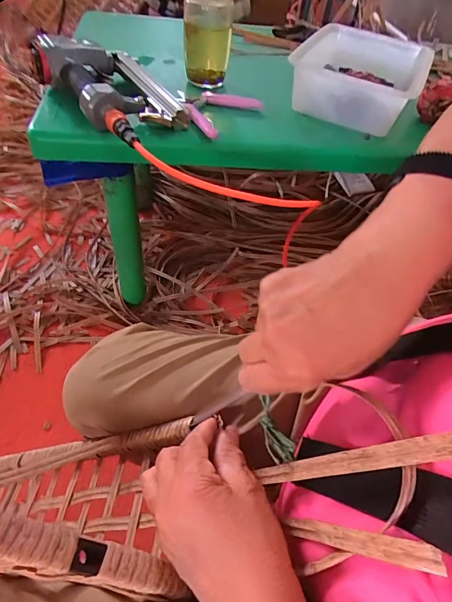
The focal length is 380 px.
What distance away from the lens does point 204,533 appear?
0.734 ft

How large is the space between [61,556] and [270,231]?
3.480 feet

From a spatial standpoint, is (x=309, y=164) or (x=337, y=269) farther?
(x=309, y=164)

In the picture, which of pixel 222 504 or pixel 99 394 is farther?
pixel 99 394

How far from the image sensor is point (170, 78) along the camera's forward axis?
2.240ft

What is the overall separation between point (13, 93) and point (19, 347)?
1.178m

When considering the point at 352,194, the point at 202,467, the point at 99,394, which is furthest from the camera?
the point at 352,194

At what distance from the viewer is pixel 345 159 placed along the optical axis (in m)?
0.598

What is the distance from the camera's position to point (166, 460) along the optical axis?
277mm

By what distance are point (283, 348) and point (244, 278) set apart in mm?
849

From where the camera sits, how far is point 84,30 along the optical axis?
0.987 metres

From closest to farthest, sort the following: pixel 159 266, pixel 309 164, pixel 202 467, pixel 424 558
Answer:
pixel 424 558 < pixel 202 467 < pixel 309 164 < pixel 159 266

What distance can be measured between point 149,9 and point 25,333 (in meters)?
1.778

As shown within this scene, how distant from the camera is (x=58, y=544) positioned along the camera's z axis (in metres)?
0.199

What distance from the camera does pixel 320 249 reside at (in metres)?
1.162

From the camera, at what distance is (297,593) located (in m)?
0.211

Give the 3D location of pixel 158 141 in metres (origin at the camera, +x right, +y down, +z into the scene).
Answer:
(-0.097, -0.230, 0.542)

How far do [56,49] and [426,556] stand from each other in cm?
70.3

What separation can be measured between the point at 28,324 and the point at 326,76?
2.605 ft

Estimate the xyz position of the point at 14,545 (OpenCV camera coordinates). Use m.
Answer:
(-0.103, 0.119, 0.183)

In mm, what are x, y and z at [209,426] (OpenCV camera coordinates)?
(-13, 101, 303)

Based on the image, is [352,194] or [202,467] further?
[352,194]

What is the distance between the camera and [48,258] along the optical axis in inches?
40.04
